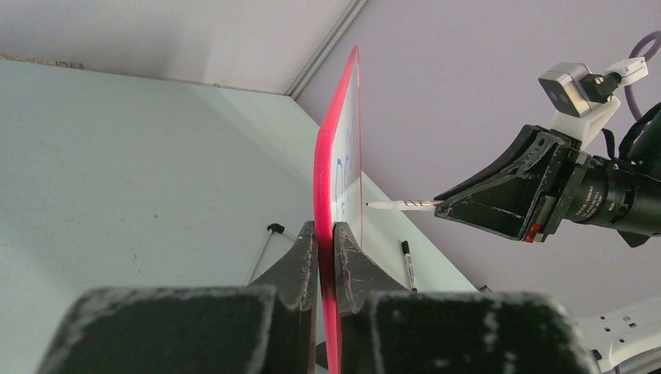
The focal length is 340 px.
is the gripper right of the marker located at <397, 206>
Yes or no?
no
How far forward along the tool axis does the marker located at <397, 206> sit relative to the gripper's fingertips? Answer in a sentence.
For the fingertips to be even with the marker located at <397, 206>, the arm must advance 12.0 centimetres.
